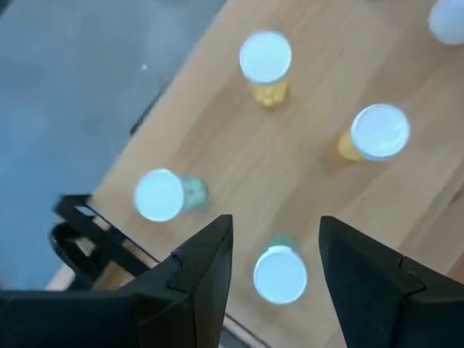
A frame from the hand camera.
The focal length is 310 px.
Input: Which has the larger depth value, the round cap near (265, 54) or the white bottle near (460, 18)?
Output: the white bottle
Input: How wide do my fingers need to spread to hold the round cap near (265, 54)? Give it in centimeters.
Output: 2.6 centimeters
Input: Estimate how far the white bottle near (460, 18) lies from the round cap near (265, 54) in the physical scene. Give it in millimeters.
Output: 125 millimeters
